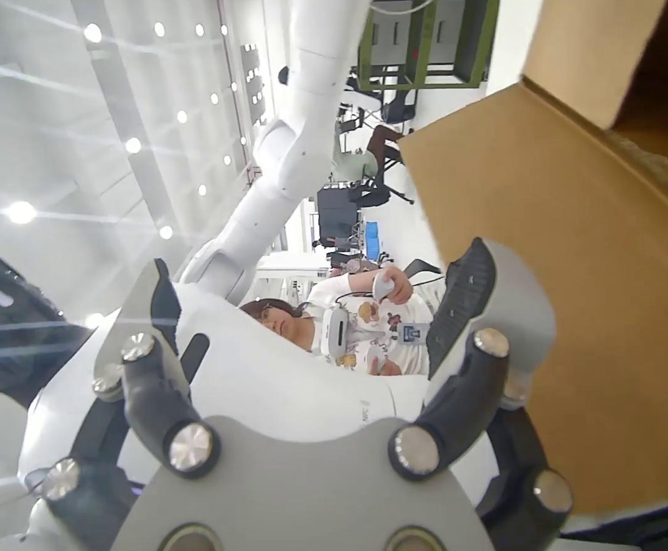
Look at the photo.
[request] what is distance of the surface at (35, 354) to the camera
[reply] about 14.7 in
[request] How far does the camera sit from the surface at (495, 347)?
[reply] about 3.0 in
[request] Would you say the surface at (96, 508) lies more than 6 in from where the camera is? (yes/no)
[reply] no
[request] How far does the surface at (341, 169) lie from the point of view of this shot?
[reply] about 128.5 in
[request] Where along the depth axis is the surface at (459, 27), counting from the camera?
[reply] about 57.3 in
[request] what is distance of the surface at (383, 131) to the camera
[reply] about 125.6 in
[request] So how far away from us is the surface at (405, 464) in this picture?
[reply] about 2.2 in
